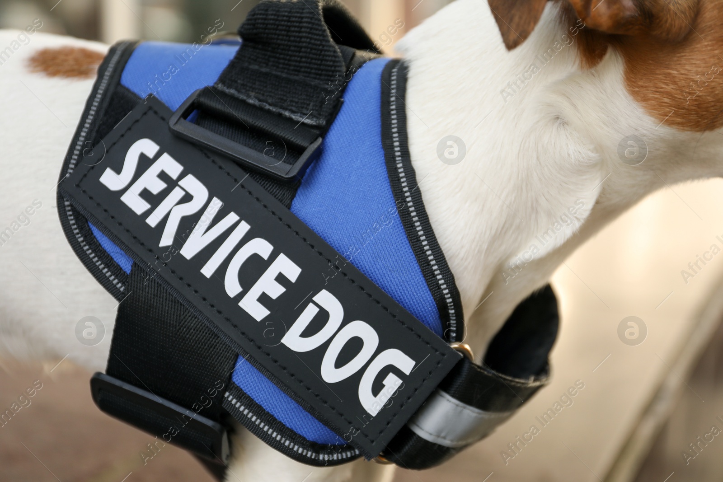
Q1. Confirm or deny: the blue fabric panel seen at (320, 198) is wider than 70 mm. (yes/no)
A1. yes

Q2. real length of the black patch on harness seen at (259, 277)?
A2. around 151 mm

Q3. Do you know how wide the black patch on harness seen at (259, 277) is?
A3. around 51 mm

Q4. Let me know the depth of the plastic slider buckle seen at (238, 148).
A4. around 319 mm

